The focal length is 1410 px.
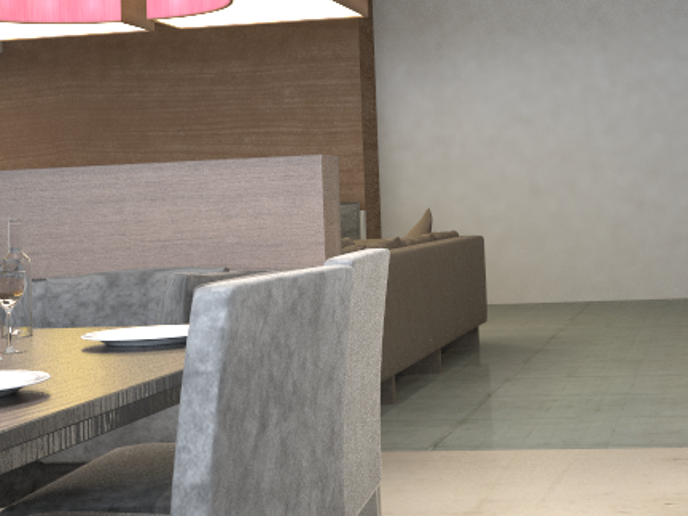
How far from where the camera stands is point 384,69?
11277 millimetres

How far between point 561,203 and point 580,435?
244 inches

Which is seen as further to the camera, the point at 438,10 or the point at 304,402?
the point at 438,10

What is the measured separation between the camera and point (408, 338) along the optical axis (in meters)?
6.05

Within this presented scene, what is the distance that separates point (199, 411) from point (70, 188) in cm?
379

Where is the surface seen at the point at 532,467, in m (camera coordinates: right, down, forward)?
(0.59, 0.64, 4.41)

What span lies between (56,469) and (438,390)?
1.95 metres

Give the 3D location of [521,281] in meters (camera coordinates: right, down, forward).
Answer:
(1.40, 0.18, 11.07)

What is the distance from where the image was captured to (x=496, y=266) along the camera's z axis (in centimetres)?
1112

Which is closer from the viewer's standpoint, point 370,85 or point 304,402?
point 304,402

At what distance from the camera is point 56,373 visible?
1.86m

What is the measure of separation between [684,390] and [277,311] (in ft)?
15.1

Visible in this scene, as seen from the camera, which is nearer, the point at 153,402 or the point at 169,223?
the point at 153,402

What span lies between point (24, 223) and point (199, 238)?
0.65 metres

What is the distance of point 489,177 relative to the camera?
11.1m

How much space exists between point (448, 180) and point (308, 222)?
640 centimetres

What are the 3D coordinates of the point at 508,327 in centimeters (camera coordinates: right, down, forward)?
(106, 44, 912)

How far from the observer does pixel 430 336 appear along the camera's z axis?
256 inches

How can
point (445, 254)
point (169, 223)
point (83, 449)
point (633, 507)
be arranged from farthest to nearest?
point (445, 254), point (169, 223), point (83, 449), point (633, 507)

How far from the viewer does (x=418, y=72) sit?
11207 mm

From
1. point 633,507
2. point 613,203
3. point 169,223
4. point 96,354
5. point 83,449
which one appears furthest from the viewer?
point 613,203

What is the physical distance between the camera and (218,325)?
140cm

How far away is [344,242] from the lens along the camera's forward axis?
6.07m
